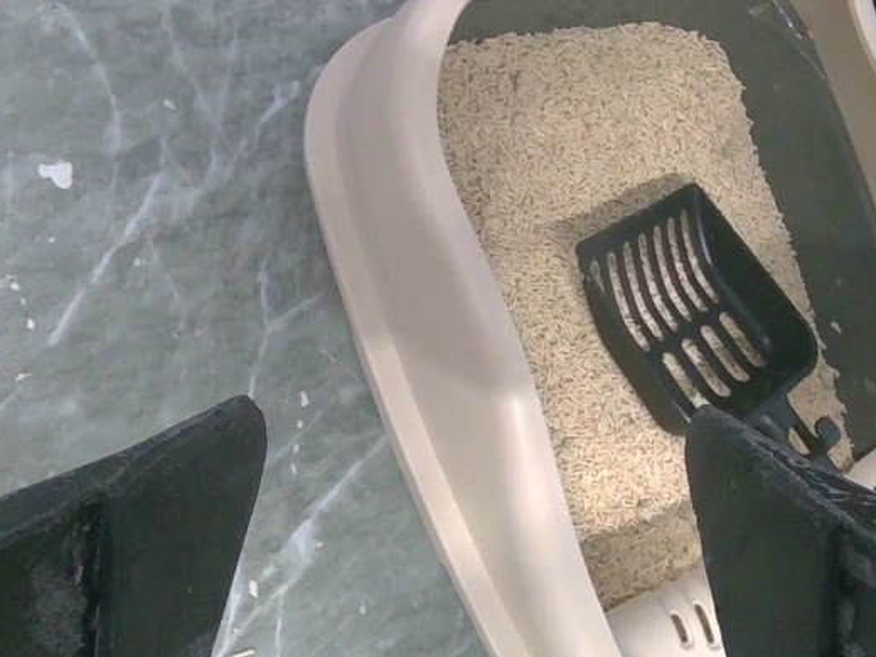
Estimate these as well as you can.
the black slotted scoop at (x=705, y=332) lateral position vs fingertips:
Right 0.112 m.
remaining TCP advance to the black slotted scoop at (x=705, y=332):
0.161 m.
